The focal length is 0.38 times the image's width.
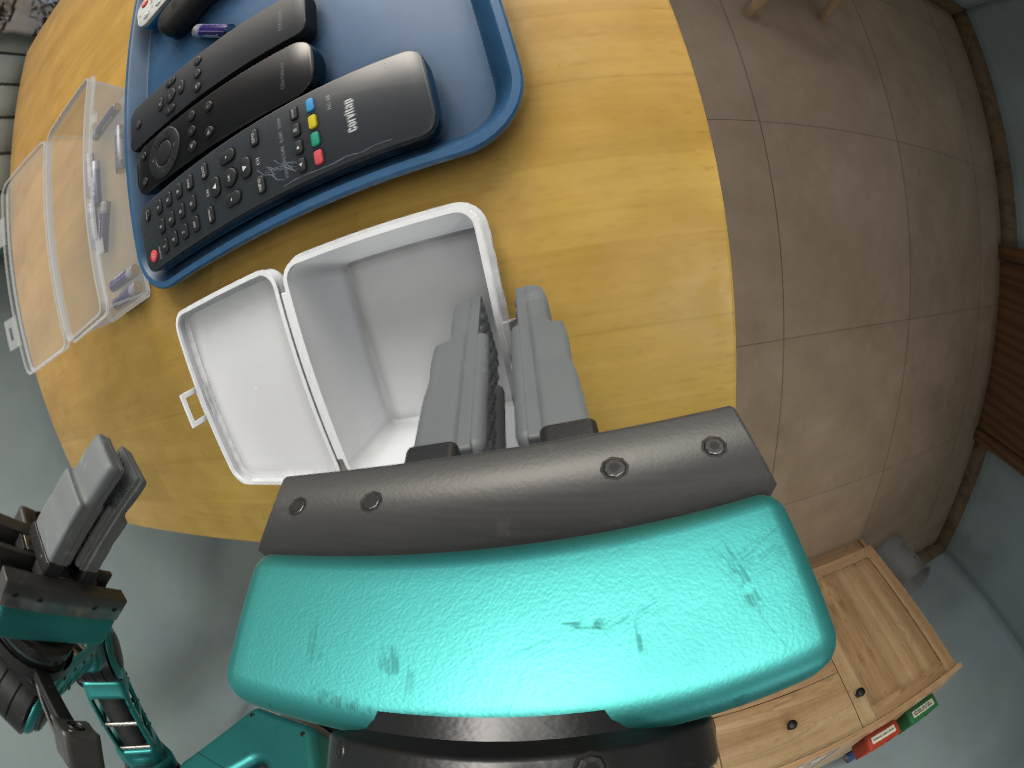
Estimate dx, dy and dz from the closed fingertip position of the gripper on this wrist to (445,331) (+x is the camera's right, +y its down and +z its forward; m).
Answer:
(-0.031, -0.002, 0.042)

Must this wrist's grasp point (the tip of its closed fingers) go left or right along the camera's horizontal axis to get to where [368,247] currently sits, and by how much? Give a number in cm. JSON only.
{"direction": "left", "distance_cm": 6.0}

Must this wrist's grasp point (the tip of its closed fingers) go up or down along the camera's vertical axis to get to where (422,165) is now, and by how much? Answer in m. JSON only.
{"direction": "up", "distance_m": 0.073}

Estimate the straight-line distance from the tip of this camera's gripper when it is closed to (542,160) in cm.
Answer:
8.4

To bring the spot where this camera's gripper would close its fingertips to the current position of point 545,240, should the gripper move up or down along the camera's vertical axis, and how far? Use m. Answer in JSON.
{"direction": "up", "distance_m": 0.044}

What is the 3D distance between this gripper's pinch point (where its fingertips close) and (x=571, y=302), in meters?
0.050

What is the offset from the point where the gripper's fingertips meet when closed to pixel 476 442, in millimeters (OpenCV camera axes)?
(-6, 37, -64)

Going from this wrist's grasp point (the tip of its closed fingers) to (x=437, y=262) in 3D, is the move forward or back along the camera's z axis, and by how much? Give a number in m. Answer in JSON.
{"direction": "forward", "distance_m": 0.030}

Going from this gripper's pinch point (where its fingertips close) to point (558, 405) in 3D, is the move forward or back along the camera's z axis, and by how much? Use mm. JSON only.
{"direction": "back", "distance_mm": 63}

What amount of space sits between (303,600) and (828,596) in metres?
1.701

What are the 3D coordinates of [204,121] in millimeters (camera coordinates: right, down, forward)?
(-179, -152, 140)

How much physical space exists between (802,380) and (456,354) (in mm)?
1198

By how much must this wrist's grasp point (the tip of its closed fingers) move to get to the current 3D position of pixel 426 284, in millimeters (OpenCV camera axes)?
(-40, -25, 35)

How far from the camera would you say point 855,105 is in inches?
24.34

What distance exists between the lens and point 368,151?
0.477 ft

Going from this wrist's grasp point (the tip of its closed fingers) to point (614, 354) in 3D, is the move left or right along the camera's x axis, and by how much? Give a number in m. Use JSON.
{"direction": "right", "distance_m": 0.055}

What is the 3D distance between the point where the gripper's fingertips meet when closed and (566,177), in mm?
80

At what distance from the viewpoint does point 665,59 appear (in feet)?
0.452

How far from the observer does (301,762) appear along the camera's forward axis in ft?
0.922

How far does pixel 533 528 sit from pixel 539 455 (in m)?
0.014
